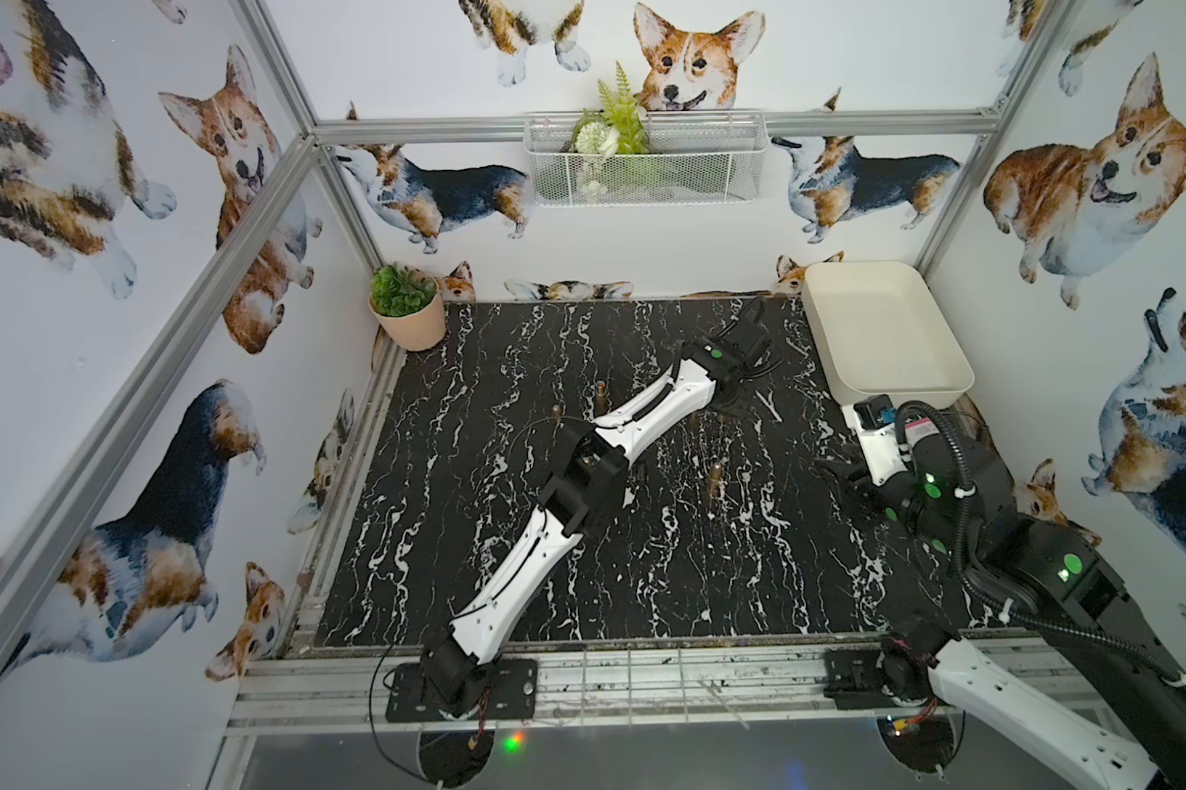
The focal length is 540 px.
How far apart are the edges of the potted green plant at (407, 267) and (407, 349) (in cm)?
16.9
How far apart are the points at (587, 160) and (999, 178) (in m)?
0.75
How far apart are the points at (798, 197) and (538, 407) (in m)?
0.66
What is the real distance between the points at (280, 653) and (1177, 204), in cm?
137.6
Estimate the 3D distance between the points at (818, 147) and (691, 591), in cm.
80.4
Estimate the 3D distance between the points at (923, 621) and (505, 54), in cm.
101.2
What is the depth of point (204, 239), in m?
0.72
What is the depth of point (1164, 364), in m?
0.70
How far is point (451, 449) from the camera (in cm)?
99.9
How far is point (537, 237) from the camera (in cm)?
115.2
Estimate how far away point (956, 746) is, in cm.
71.0
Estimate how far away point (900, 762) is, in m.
0.69
